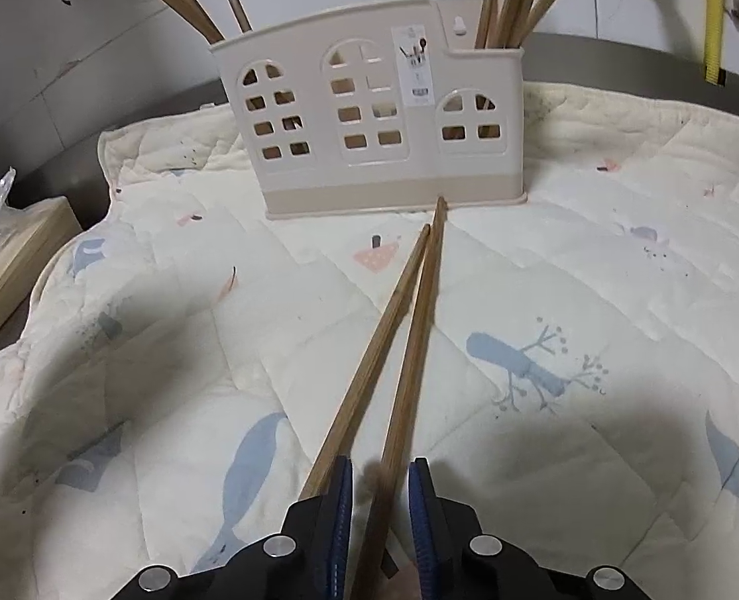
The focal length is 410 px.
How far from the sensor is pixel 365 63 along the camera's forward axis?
212 mm

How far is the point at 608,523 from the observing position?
0.322 ft

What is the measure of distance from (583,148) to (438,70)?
171mm

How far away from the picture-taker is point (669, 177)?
273 millimetres

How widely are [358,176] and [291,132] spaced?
0.06 meters

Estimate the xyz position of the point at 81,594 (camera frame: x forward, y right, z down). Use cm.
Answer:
(10.2, -12.1, 11.3)

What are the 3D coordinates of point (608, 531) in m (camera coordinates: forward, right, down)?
(0.096, 0.076, 0.069)

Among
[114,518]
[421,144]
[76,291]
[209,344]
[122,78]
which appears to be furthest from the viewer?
[122,78]

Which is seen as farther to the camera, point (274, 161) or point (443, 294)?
point (274, 161)

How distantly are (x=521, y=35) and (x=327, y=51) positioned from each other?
4.42 inches

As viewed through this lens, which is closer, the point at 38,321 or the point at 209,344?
the point at 209,344

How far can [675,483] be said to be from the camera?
101 mm

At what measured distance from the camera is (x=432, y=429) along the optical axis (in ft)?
0.46

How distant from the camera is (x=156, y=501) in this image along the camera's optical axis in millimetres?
135

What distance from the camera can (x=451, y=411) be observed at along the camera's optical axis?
14.6cm

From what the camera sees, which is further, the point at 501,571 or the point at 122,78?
the point at 122,78

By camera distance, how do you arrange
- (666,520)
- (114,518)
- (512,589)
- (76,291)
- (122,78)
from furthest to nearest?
(122,78)
(76,291)
(114,518)
(666,520)
(512,589)

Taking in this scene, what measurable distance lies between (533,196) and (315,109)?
157 millimetres

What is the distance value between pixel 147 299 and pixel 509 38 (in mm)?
285

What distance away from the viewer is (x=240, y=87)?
9.33 inches

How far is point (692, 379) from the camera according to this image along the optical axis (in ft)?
0.43

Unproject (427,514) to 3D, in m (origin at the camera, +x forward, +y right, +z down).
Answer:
(0.083, 0.013, 0.049)

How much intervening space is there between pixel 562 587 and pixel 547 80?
1.228 ft
